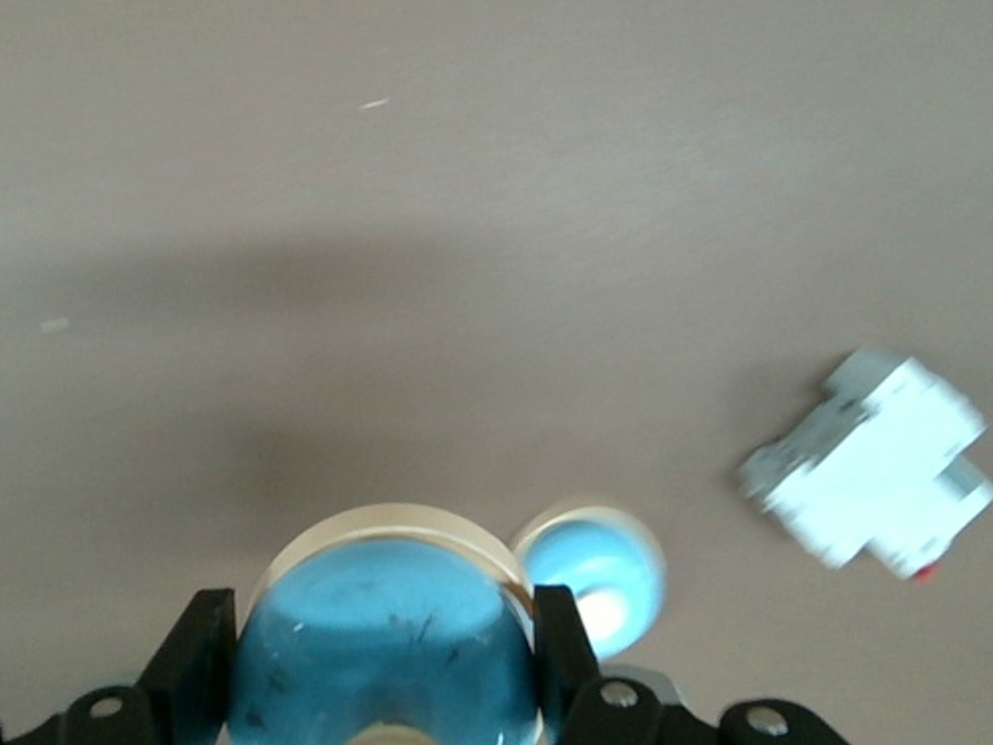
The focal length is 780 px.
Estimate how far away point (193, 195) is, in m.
0.323
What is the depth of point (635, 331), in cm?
32.6
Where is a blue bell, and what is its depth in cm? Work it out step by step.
Position in the image: (591, 577)
Opposite edges: (549, 509), (652, 624)
Size in the image = sqrt((652 - 549)**2 + (624 - 509)**2) = 154 px
Physical size ~ 6.2 cm
Distance from the camera = focal length * physical size / size in the image = 780 * 6.2 / 154 = 31.4 cm
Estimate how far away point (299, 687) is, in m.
0.124
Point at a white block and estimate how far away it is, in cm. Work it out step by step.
Position in the image: (867, 461)
Opposite edges: (804, 547), (958, 393)
Size in the image = sqrt((958 - 804)**2 + (547 - 393)**2) = 218 px
Physical size ~ 8.3 cm
Distance from the camera = focal length * physical size / size in the image = 780 * 8.3 / 218 = 29.7 cm
